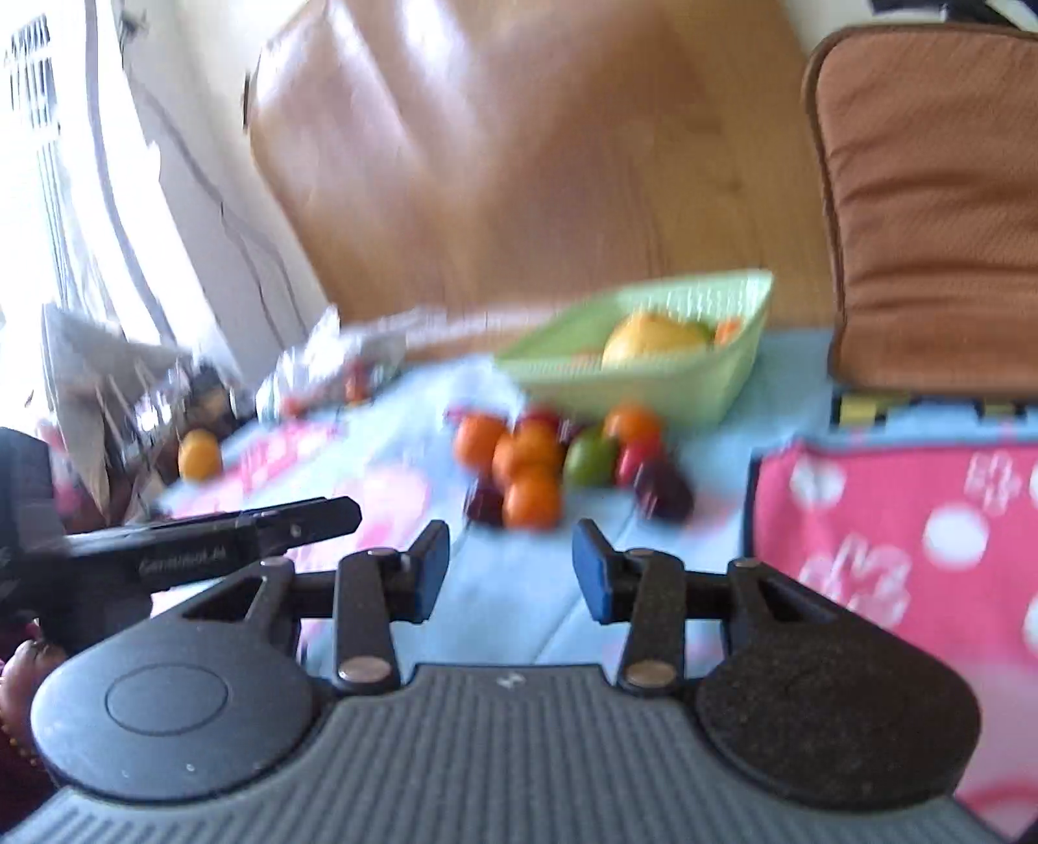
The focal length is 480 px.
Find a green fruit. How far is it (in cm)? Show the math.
Position in the image: (592, 455)
Edge pixels: (585, 486), (597, 430)
Span in pixels = √((597 − 585)² + (486 − 430)²) = 57 px
Real span ≈ 2.8 cm
Distance from the camera = focal length × real span ÷ span in pixels = 480 × 2.8 ÷ 57 = 23.6 cm
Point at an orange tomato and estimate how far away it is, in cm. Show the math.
Position in the image: (477, 435)
Edge pixels: (467, 468), (488, 415)
Span in pixels = √((488 − 467)² + (468 − 415)²) = 57 px
Real span ≈ 3.4 cm
Distance from the camera = focal length × real span ÷ span in pixels = 480 × 3.4 ÷ 57 = 28.6 cm
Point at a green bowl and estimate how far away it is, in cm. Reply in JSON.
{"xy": [689, 388], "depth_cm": 23.0}
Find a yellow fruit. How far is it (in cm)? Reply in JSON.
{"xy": [200, 458], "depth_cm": 51.7}
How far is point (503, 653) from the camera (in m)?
0.169
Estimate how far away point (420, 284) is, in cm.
61.3
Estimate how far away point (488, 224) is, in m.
0.487
